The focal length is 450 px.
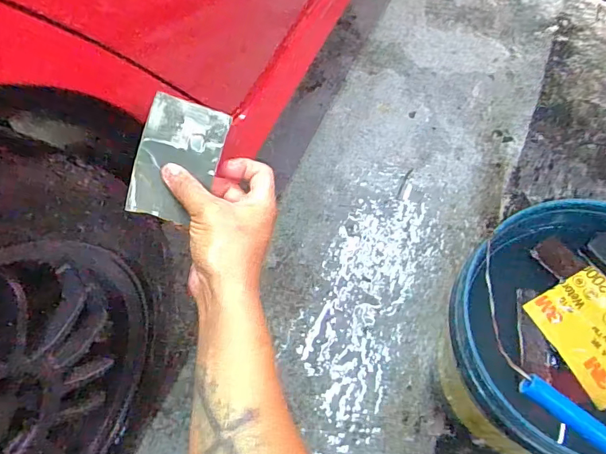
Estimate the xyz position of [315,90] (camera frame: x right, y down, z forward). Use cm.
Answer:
(3.2, -32.6, 110.8)

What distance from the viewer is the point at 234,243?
38.5 centimetres

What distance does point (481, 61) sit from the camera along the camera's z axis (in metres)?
1.155

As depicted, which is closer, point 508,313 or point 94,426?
point 508,313

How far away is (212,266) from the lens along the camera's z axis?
378 millimetres

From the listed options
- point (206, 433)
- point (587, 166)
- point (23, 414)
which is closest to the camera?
point (206, 433)

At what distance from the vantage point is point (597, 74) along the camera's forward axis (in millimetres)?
1131

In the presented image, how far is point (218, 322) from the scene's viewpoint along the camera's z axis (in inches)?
14.57

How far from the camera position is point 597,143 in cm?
101.8

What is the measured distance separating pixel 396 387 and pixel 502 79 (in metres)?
0.809

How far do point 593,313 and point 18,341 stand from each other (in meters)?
0.641

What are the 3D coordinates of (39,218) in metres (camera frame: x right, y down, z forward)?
(-0.246, -0.007, 0.441)

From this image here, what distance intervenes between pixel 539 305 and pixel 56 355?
578 millimetres

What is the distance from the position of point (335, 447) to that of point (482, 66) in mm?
967

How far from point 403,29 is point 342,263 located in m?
0.717

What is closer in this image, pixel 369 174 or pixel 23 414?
pixel 23 414

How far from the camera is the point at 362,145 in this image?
1025 millimetres

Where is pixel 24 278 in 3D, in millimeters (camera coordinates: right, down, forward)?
(-270, 52, 455)

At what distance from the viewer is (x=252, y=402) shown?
0.350m

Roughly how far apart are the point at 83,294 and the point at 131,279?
7.5 centimetres

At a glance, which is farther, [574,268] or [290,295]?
[290,295]

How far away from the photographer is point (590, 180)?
963 millimetres

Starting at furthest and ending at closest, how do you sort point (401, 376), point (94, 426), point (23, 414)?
1. point (401, 376)
2. point (94, 426)
3. point (23, 414)
